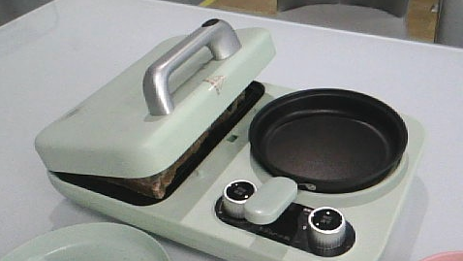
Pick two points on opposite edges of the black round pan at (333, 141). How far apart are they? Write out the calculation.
Real size ≈ 15.9 cm
Edges: (250, 141), (406, 141)
Apparent size = 406 − 250 = 156 px
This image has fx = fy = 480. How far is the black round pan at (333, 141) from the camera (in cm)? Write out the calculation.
Distance from the camera = focal length × real size / apparent size = 480 × 15.9 / 156 = 48.9 cm
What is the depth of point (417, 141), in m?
0.515
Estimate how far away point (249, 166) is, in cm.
48.9
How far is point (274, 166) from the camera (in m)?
0.462
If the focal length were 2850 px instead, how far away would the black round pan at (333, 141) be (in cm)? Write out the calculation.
Distance from the camera = focal length × real size / apparent size = 2850 × 15.9 / 156 = 290.5 cm
